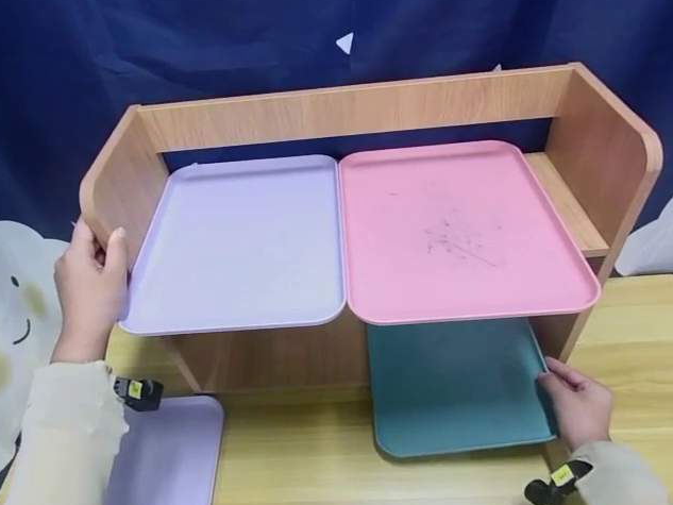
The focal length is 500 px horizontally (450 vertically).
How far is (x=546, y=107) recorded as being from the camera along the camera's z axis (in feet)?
1.896

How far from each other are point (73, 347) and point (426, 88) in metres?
0.456

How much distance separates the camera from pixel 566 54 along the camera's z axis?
559mm

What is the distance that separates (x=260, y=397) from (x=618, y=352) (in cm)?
50.1

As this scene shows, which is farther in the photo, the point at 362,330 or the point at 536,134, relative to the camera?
the point at 362,330

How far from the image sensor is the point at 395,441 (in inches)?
23.69

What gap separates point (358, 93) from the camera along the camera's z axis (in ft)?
1.846

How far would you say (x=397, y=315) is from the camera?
445 millimetres

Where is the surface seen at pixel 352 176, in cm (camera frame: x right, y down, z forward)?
(1.9, -10.3, 61.6)

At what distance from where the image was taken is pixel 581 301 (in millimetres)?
440

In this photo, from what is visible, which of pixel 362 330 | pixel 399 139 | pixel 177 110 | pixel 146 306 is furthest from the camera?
pixel 362 330

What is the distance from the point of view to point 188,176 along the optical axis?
64.0 centimetres

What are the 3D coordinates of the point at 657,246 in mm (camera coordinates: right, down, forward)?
(482, -10, 766)

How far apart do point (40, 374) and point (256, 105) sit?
0.373 meters

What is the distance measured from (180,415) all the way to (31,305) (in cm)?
28.1

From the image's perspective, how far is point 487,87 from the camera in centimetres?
55.9

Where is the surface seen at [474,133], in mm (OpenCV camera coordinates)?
(166, -159, 616)

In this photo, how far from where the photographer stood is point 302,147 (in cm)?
64.3

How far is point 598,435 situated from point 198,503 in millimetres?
454

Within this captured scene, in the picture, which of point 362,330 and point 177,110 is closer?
point 177,110

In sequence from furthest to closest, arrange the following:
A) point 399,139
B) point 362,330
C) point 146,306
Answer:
point 362,330 > point 399,139 > point 146,306

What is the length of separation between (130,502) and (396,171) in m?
0.547

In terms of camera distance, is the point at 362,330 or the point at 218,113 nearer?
the point at 218,113
